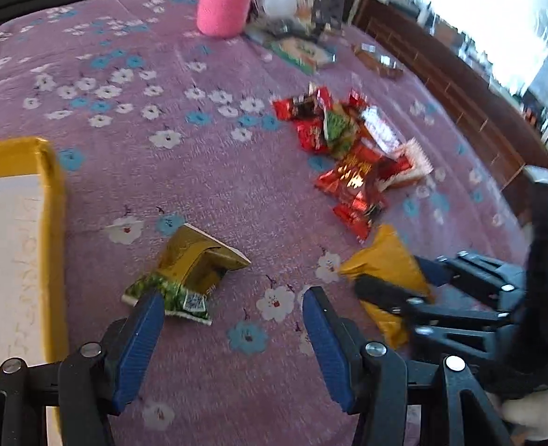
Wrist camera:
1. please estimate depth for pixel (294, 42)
388 millimeters
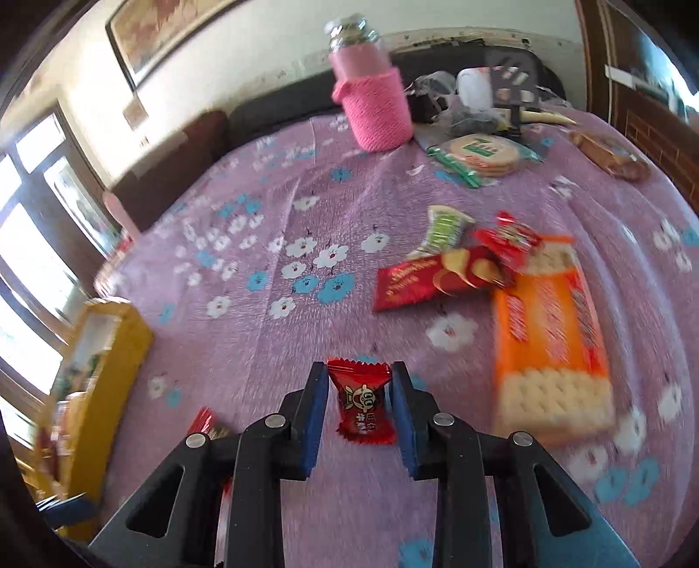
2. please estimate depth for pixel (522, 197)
177 millimeters
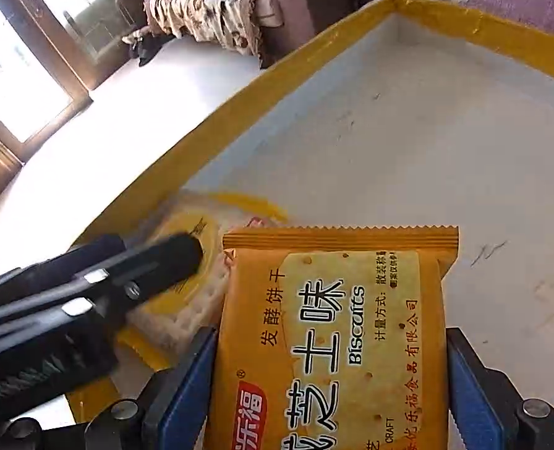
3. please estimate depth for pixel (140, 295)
127 millimeters
